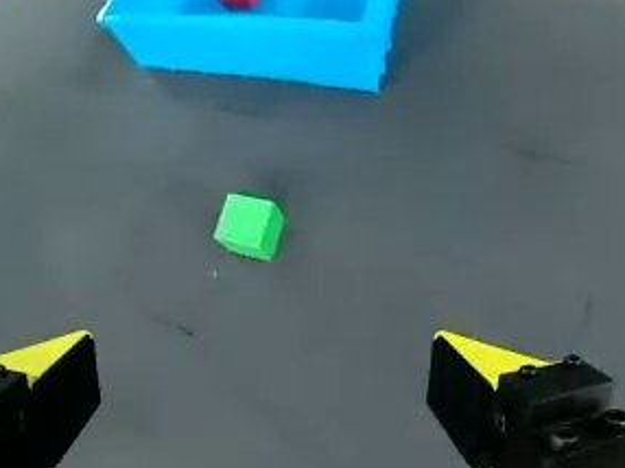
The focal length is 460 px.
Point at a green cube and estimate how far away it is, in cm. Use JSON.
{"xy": [252, 224], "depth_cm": 26.8}
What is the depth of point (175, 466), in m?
0.24
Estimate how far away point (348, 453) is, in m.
0.22
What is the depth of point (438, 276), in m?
0.25
